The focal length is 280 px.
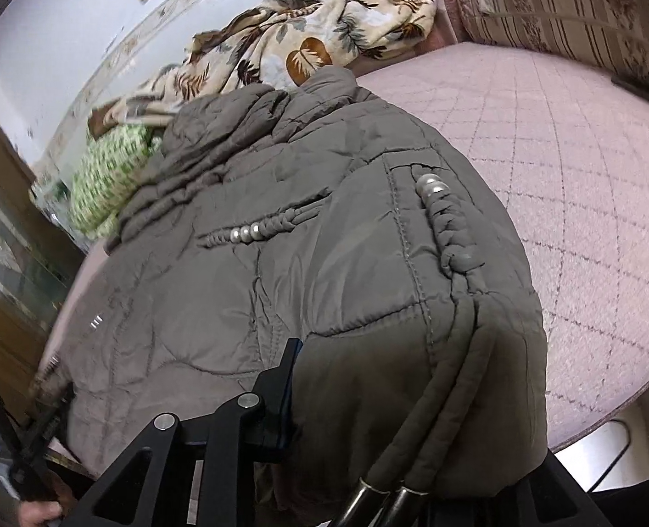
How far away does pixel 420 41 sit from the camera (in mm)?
475

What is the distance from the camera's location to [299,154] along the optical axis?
0.706 feet

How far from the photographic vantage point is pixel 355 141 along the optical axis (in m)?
0.182

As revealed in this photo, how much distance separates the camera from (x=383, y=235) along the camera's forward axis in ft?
0.323

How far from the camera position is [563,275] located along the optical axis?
0.313 feet

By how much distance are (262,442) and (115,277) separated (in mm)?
330

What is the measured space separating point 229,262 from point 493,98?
29.4cm

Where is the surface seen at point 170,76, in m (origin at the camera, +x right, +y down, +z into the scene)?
(-0.458, -0.556, 0.609)

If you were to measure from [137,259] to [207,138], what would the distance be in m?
0.178

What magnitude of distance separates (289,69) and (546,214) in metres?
0.633

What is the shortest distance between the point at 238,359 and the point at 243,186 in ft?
0.551

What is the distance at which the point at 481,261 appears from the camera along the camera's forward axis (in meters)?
0.078

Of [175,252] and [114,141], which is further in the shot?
[114,141]

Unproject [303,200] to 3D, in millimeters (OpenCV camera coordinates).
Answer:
(-12, -37, 162)

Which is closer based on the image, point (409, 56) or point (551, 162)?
point (551, 162)

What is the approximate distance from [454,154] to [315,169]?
0.090m

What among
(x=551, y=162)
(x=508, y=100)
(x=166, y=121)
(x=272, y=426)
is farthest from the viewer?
(x=166, y=121)

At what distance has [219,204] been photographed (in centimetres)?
24.2

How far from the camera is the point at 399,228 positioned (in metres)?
0.097

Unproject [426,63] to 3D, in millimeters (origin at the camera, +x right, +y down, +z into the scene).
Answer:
(186, -376, 407)

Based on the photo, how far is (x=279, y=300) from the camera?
0.422 ft

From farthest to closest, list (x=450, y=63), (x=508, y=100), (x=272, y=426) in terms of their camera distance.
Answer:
(x=450, y=63) → (x=508, y=100) → (x=272, y=426)

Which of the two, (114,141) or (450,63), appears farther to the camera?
(114,141)
